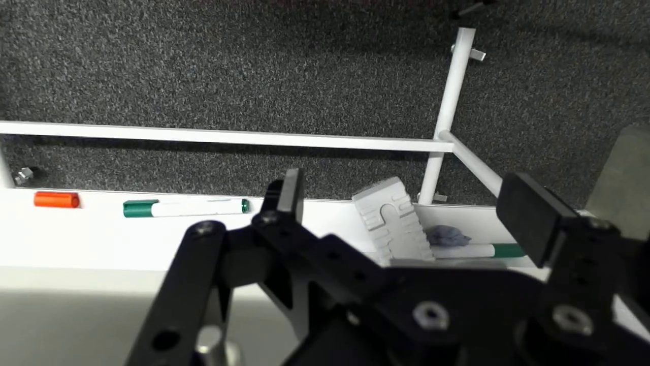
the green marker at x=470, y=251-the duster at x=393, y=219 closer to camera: the duster
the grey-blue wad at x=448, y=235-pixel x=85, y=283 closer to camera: the grey-blue wad at x=448, y=235
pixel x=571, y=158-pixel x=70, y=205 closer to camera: pixel x=70, y=205
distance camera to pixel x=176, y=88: 1.010 m
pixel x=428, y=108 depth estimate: 1.049 m
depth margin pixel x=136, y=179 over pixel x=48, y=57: 0.165 m
